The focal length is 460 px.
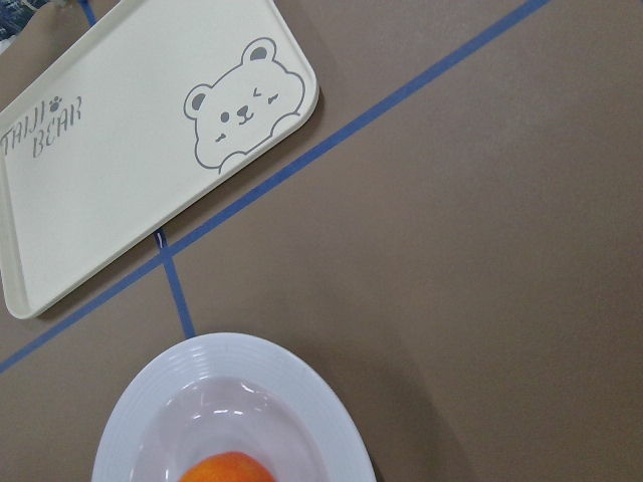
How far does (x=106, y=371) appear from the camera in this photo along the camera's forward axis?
1.330 ft

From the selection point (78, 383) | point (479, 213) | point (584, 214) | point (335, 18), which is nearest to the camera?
point (584, 214)

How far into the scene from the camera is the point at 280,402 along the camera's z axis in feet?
0.99

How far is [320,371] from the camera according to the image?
0.32 metres

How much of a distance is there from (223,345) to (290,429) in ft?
0.23

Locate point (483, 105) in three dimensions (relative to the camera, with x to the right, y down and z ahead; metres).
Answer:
(0.109, -0.091, 0.316)

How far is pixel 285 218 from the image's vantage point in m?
0.36

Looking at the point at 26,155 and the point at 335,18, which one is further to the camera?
the point at 26,155

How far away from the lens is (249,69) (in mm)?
409

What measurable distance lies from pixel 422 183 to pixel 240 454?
22.1 cm

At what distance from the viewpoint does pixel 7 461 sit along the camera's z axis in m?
0.43

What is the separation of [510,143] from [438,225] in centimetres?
7.0

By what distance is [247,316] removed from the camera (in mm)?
358

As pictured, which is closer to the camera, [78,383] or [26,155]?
[78,383]

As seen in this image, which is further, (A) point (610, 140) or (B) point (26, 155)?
(B) point (26, 155)

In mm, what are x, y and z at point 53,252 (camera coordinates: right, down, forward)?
(-271, 13, 467)

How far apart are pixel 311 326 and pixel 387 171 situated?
0.409 feet

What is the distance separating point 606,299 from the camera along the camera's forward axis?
26.2 centimetres

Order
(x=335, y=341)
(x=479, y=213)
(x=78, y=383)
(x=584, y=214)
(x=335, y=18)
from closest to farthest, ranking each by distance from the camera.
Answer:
(x=584, y=214) < (x=479, y=213) < (x=335, y=341) < (x=335, y=18) < (x=78, y=383)

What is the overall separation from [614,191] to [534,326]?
3.63 inches

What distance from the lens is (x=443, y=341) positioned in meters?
0.29

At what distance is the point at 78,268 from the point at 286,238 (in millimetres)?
226

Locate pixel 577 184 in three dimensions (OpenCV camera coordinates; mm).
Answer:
(154, -34, 281)
